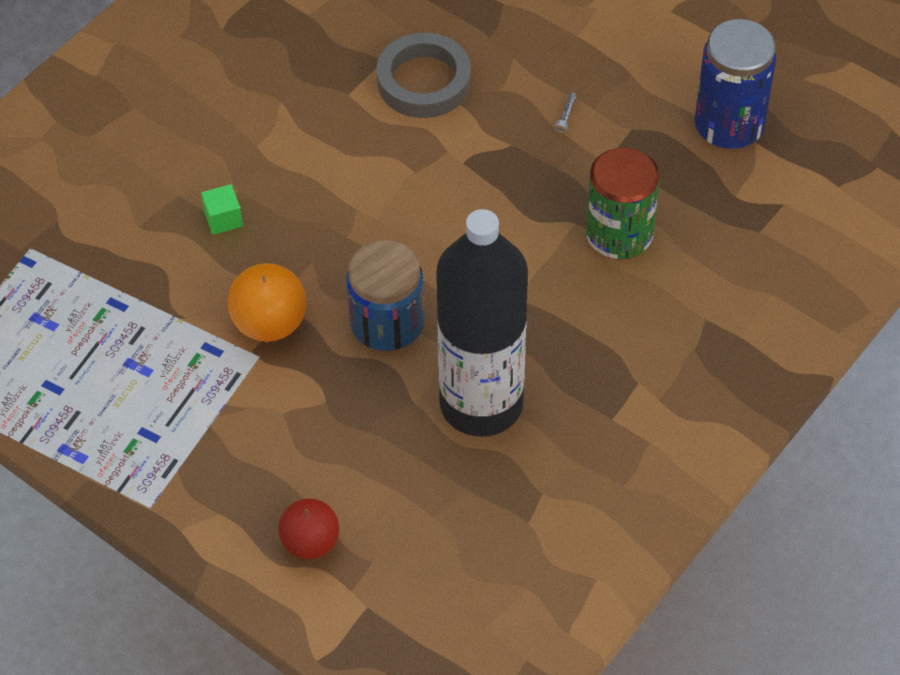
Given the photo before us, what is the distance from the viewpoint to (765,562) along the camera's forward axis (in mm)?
3056

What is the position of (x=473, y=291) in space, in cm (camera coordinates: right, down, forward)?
(2.3, -4.4, 207.5)

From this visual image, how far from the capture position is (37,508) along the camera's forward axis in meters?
3.114

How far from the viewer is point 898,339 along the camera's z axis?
3262 millimetres

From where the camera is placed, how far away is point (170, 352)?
2.338 meters

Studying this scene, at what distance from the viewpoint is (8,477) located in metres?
3.143

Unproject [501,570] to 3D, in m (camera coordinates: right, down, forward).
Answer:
(0.051, 0.232, 2.189)

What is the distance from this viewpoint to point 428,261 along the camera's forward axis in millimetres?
2402

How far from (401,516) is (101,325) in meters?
0.401

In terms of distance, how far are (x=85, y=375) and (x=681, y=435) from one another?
629 mm

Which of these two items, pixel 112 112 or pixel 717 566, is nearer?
pixel 112 112

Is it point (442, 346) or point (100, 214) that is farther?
point (100, 214)

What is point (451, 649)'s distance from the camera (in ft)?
7.026

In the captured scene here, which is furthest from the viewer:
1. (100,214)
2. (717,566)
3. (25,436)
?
(717,566)

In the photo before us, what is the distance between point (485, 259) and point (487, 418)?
245 millimetres

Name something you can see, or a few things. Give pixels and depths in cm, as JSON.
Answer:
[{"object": "bottle", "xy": [482, 328], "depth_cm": 211.1}, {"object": "bolt", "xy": [562, 123], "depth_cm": 249.0}]

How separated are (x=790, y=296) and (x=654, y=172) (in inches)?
8.03

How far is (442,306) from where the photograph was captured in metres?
2.117
